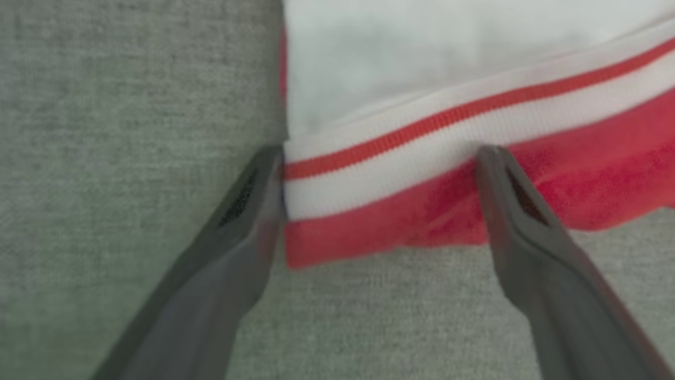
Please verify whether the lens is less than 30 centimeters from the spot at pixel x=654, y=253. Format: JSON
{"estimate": true}

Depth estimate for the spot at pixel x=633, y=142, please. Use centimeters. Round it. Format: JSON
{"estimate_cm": 11}

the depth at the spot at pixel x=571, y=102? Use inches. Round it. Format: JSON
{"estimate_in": 4}

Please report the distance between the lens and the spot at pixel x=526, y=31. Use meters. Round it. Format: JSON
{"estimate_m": 0.10}

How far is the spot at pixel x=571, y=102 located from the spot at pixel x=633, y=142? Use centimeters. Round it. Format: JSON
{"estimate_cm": 2}

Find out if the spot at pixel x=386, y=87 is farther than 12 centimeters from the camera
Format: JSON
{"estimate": false}

